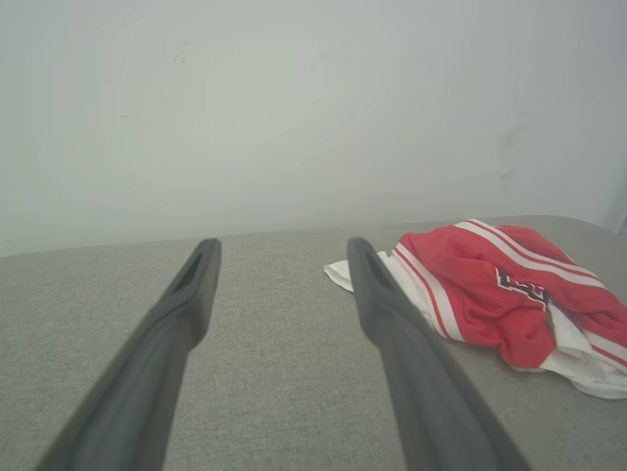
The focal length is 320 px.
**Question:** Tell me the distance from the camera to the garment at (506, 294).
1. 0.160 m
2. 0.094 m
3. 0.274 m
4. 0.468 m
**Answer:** 3

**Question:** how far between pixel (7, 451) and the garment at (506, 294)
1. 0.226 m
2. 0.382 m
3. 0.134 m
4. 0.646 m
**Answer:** 2

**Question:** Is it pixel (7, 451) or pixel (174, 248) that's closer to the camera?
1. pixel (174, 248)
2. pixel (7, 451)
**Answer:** 2

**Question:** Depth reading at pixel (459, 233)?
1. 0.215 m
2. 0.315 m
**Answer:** 2

